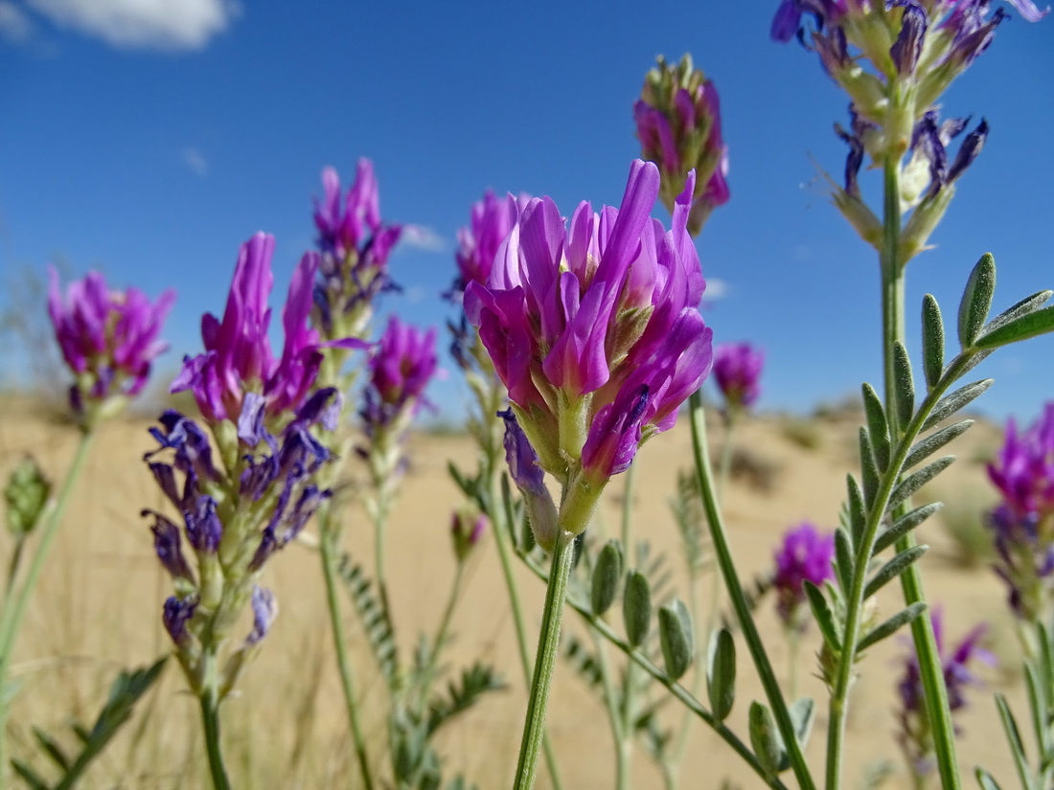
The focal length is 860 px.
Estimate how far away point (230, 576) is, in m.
0.142
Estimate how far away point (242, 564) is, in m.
0.143
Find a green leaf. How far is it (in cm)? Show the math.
Position in the image: (931, 341)
Edges: (928, 294), (933, 387)
Apparent size = sqrt((933 - 928)^2 + (387 - 294)^2) = 93 px
True size: about 1.2 cm
Distance from the camera = focal length * true size / apparent size = 860 * 1.2 / 93 = 11.1 cm
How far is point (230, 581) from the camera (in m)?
0.142
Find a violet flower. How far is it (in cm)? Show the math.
Position in the image: (594, 330)
Edges: (572, 520), (639, 160)
Apparent size = sqrt((639 - 572)^2 + (520 - 160)^2) = 366 px
True size: about 4.2 cm
Distance from the camera = focal length * true size / apparent size = 860 * 4.2 / 366 = 9.9 cm
